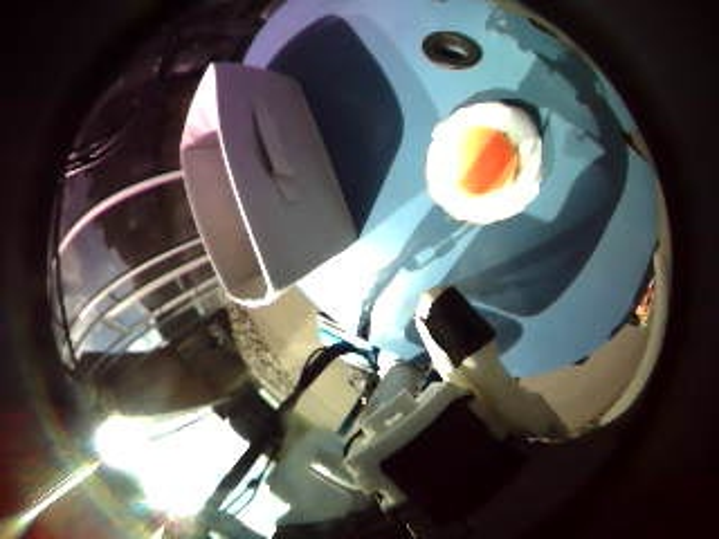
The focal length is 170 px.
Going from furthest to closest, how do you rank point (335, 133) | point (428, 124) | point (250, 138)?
point (335, 133) > point (428, 124) > point (250, 138)

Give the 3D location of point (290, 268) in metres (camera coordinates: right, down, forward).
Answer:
(-0.068, 0.003, 0.167)

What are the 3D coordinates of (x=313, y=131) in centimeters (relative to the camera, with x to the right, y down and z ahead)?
(-6.5, -19.8, 20.5)

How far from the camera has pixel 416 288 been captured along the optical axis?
0.847 feet

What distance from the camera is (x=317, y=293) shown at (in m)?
0.396

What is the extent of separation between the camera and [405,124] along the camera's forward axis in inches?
6.43

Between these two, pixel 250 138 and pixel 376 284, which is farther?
pixel 376 284

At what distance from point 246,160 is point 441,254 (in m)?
0.250

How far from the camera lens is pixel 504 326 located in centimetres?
20.2

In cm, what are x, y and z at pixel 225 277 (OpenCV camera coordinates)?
(-25.7, 2.3, 28.2)

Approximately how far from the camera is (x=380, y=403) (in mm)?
330

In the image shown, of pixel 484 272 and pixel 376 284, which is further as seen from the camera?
pixel 376 284

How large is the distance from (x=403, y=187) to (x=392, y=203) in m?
0.026

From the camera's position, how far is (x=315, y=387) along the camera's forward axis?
341.1 cm

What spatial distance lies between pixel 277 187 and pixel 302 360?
3541 mm

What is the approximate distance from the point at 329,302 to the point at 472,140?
378mm

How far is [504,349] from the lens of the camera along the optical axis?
214 mm

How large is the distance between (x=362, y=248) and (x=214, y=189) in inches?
12.95

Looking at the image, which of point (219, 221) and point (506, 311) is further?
point (219, 221)

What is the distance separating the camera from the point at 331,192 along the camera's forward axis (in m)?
0.225

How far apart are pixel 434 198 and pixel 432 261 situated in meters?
0.085

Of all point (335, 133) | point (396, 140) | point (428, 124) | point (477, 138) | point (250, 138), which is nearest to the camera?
point (477, 138)

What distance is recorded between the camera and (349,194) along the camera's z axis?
24.5cm
